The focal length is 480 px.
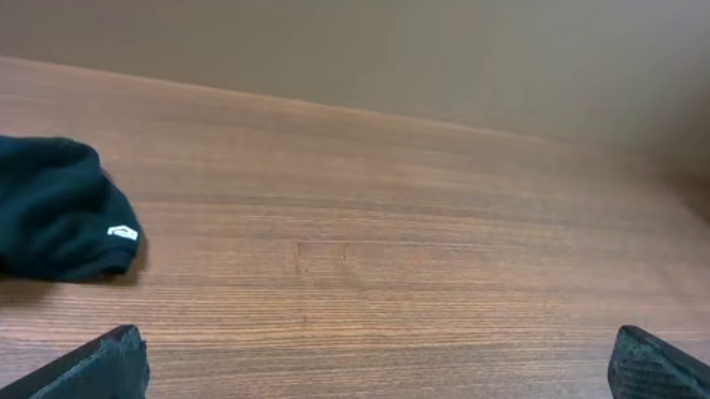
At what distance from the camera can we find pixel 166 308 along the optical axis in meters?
0.303

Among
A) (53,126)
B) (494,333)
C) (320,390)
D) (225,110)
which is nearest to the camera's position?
(320,390)

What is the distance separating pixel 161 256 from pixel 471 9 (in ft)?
1.521

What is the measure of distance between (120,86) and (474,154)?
1.364 ft

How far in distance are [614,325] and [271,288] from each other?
11.03 inches

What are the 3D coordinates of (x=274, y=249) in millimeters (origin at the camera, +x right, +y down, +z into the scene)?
(-60, 37, 369)

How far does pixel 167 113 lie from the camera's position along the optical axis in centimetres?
50.3

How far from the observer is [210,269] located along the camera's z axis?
33.7 cm

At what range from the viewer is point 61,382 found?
0.245 ft

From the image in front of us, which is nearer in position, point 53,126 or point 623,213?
point 53,126

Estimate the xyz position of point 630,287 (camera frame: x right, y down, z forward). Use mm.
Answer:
(260, 83, 438)

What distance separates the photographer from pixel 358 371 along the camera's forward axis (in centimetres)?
29.6

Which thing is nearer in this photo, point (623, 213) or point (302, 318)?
point (302, 318)

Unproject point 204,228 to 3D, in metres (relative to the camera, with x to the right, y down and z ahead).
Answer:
(-0.113, 0.021, 0.370)

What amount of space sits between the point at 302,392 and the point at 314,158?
0.875 feet

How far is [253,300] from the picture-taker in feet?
1.063

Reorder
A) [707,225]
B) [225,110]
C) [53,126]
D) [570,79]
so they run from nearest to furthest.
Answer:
[53,126]
[225,110]
[707,225]
[570,79]

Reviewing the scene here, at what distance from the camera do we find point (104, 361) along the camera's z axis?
0.085 metres

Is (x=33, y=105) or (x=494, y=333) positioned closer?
(x=494, y=333)

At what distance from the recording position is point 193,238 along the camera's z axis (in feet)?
1.176

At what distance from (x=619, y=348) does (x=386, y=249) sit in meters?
0.310

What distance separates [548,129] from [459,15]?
24.6cm

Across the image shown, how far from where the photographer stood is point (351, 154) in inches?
20.55
